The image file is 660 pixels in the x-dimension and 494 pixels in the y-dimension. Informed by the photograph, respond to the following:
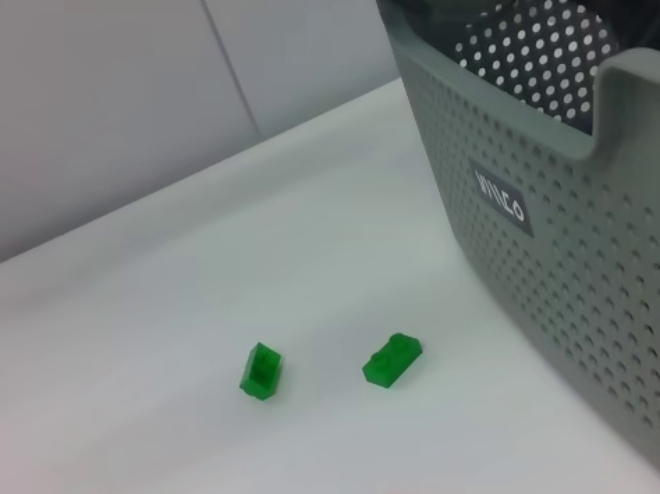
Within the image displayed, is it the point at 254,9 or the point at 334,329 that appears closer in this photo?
the point at 334,329

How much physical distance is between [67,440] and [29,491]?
38 mm

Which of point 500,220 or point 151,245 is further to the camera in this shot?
point 151,245

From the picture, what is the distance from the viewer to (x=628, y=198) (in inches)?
9.94

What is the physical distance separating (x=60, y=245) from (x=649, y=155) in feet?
2.045

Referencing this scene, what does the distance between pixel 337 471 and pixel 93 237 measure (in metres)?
0.417

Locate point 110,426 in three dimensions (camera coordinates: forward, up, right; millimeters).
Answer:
(506, -107, -131)

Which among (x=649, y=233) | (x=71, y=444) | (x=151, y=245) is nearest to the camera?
(x=649, y=233)

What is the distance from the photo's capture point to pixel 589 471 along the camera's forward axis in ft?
1.172

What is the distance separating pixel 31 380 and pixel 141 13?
13.44 inches

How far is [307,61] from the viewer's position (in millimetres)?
811

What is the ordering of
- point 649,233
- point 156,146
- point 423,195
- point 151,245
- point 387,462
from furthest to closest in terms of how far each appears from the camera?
point 156,146 → point 151,245 → point 423,195 → point 387,462 → point 649,233

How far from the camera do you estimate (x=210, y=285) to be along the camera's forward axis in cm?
60.4

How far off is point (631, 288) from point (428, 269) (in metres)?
0.247

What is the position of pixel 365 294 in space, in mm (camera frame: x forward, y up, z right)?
(525, -30, 22)

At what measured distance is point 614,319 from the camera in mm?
302

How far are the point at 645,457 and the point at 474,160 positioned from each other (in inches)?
5.67

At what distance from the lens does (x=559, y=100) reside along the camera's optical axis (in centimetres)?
54.4

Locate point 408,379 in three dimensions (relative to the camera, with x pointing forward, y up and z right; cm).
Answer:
(44.6, -7.0, 4.2)

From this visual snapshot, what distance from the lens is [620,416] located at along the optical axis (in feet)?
1.130

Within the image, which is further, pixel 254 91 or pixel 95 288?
pixel 254 91

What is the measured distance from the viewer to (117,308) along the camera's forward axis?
24.61 inches

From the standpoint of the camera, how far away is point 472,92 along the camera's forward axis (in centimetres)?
32.0
